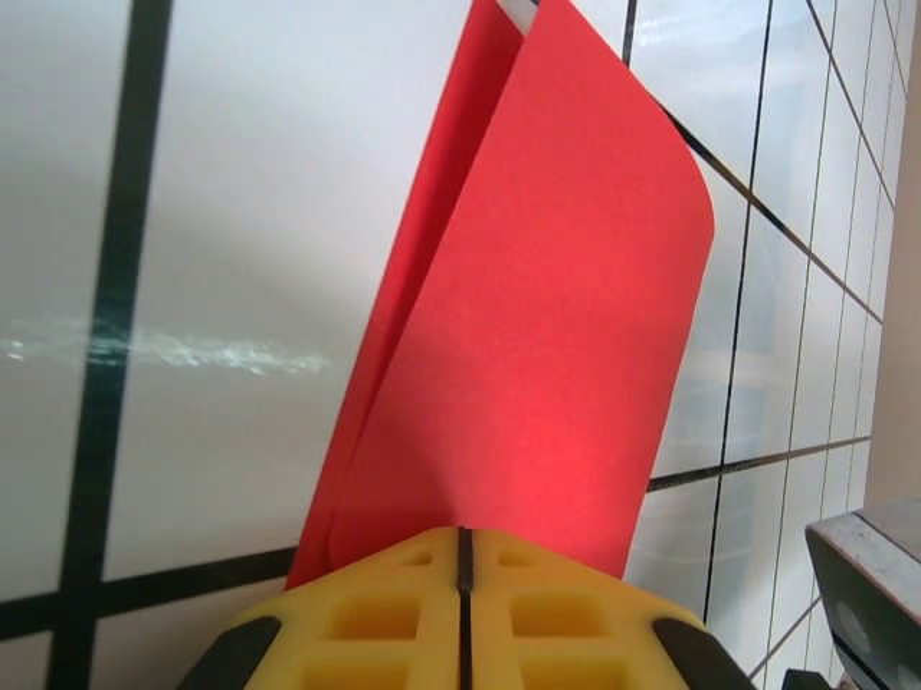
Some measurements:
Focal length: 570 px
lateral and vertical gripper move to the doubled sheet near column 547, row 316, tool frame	1.6 cm right and 2.7 cm up.
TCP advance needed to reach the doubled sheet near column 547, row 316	3.6 cm.
